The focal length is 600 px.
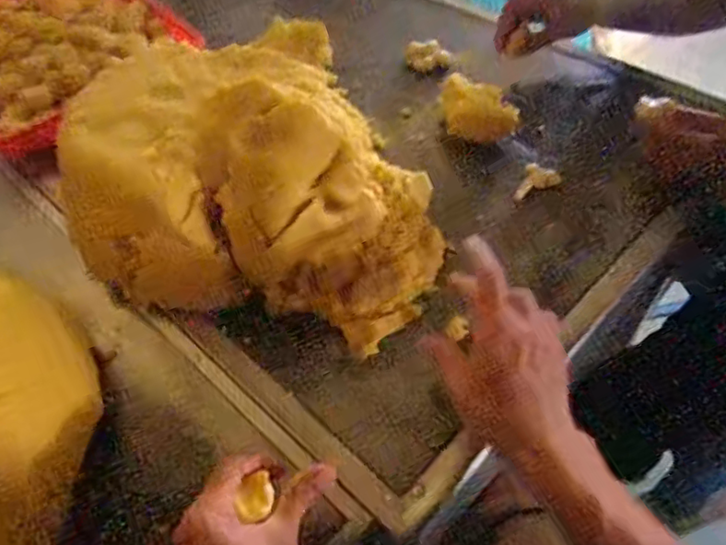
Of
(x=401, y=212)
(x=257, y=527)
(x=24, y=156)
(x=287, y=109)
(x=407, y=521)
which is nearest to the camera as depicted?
(x=257, y=527)

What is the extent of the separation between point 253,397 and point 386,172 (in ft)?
0.767

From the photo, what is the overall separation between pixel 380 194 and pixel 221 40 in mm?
810

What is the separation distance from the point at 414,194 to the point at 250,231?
162 millimetres

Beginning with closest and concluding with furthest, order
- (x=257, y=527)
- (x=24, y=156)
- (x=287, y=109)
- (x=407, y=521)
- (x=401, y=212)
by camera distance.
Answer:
(x=257, y=527), (x=407, y=521), (x=287, y=109), (x=401, y=212), (x=24, y=156)

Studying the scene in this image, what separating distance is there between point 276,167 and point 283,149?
15 mm

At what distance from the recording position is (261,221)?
0.495 meters

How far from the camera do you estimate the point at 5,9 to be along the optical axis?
2.960 ft

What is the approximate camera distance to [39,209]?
71.8cm

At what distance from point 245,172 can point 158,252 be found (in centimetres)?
10.9

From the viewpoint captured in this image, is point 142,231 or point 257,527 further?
point 142,231

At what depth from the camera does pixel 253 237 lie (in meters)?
0.500

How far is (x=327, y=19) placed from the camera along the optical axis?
115.2 centimetres

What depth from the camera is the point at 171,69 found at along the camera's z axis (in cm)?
60.4

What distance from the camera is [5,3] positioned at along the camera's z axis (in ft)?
3.016

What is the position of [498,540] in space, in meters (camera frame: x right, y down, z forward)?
(0.096, 0.189, 0.422)

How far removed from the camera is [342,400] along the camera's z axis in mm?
494

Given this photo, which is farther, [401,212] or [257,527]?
[401,212]

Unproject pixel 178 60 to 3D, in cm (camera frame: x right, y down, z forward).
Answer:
(-18.9, -21.8, 61.5)

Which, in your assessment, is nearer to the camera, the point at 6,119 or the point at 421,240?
the point at 421,240

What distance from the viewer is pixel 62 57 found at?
774 mm

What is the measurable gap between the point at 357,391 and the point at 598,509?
0.197m

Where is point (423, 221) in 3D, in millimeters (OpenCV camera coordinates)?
(57, -48, 568)
